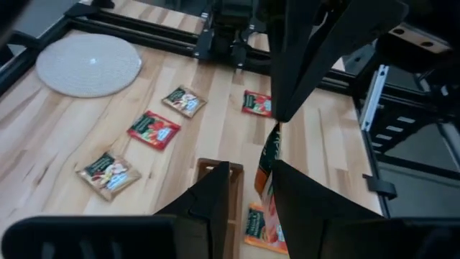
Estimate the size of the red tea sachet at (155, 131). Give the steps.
True size ≈ 7.5 cm
Edges: (136, 121), (170, 139)
Size in pixels = √((170 − 136)² + (139 − 121)²) = 38 px
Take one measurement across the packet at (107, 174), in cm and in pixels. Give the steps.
True size ≈ 6.2 cm
Edges: (95, 189), (122, 158)
Size in pixels = √((122 − 95)² + (189 − 158)²) = 41 px
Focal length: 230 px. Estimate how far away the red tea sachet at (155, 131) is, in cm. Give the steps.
Depth = focal length × true size ÷ size in pixels = 230 × 7.5 ÷ 38 = 45.4 cm
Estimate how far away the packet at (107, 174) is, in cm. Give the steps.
Depth = focal length × true size ÷ size in pixels = 230 × 6.2 ÷ 41 = 34.8 cm
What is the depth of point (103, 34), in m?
0.549
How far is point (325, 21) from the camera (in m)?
0.131
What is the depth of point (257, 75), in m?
0.587
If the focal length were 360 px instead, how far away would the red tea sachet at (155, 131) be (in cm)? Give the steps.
Depth = focal length × true size ÷ size in pixels = 360 × 7.5 ÷ 38 = 71.1 cm
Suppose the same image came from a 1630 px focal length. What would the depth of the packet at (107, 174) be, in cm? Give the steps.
Depth = focal length × true size ÷ size in pixels = 1630 × 6.2 ÷ 41 = 246.5 cm
